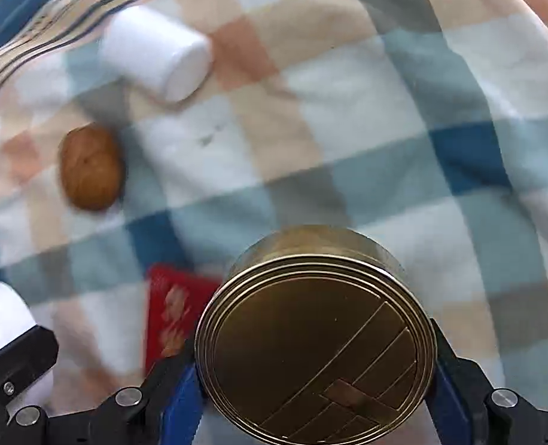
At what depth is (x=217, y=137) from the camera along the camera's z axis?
15.4 cm

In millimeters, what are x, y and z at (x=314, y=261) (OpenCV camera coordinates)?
(10, 10, 89)

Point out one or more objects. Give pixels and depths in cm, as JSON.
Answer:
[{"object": "gold tin", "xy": [316, 340], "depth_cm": 9.1}]

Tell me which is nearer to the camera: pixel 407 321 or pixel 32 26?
pixel 407 321

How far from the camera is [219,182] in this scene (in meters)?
0.155

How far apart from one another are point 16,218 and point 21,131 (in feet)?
0.170

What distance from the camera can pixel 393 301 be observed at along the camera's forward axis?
8.7 centimetres

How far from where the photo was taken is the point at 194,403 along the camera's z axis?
9.3 cm

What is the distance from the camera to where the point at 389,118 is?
13.4cm

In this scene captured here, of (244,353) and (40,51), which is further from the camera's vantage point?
(40,51)

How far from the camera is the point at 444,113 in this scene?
0.415 ft

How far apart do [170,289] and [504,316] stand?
0.477ft

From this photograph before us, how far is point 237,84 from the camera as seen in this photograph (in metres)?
0.149

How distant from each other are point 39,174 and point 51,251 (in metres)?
0.044

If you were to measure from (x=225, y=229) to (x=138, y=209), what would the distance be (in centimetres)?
4.5

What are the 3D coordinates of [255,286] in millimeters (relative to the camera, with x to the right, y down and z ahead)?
(-5, 16, 91)

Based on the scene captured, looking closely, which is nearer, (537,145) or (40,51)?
(537,145)

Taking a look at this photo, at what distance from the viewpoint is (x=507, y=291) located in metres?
0.128
